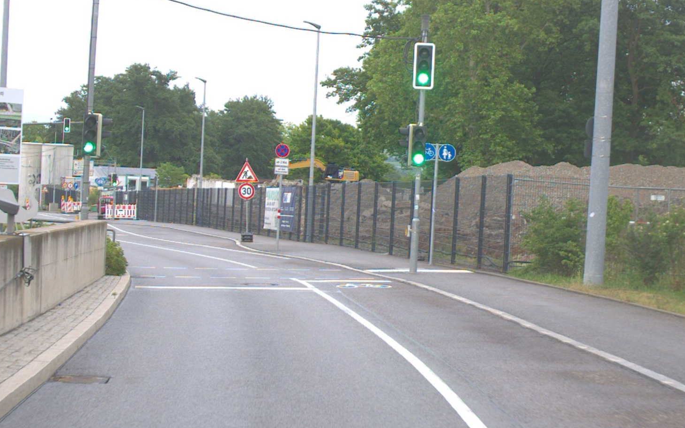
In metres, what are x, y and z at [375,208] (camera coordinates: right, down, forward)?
(1.03, -0.19, 50.50)

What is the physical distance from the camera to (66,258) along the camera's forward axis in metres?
19.8

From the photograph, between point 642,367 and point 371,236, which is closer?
point 642,367

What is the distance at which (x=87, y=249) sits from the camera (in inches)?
894

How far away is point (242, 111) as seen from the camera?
57.5 metres

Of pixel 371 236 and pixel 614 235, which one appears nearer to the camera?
pixel 614 235

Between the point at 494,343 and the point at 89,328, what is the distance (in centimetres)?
440

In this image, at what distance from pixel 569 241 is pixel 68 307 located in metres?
14.4

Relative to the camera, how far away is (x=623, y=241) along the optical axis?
99.5 feet

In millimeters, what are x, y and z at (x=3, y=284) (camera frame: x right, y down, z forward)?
(-3168, 648, 14944)

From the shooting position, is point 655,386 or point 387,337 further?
point 387,337

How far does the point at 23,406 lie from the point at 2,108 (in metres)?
39.6

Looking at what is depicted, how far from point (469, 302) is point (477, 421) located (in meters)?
13.0

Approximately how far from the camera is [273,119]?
57.8 meters

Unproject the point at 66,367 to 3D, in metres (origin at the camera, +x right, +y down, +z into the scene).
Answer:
(-2.39, 1.32, 13.86)

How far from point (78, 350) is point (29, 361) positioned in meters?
1.25

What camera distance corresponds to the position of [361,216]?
52621mm

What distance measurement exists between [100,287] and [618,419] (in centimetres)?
1439

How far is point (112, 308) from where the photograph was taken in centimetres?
2043

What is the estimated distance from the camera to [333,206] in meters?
57.1

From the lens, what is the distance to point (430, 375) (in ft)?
47.0

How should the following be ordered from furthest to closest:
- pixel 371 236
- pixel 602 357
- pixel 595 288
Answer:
pixel 371 236, pixel 595 288, pixel 602 357

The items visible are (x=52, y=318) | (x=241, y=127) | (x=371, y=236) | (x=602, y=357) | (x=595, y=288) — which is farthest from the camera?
(x=241, y=127)
